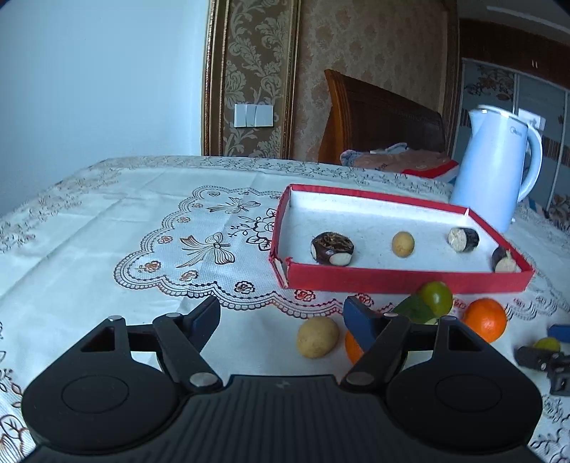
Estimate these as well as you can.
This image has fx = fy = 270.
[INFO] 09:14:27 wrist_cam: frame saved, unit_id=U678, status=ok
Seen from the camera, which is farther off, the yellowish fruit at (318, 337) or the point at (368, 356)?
the yellowish fruit at (318, 337)
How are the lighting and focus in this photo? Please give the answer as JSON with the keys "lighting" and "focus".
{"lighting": "bright", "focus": "mostly sharp"}
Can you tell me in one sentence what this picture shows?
A black two-fingered gripper reaches over a table with a patterned cloth, where several small round fruit-like items sit near a white tray with red sides, with a light blue pitcher behind it.
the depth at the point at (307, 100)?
1136 millimeters
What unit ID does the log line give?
The log line gives the unit ID as U678.
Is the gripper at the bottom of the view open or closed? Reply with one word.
Open
